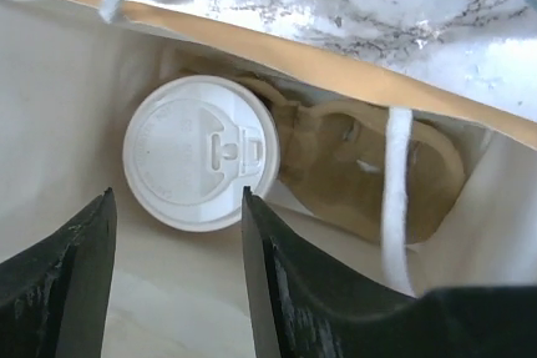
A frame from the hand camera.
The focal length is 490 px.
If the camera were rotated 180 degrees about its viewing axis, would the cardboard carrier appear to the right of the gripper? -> No
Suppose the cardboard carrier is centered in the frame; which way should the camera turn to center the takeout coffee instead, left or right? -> Left
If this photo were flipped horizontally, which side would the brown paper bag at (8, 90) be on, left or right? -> Right
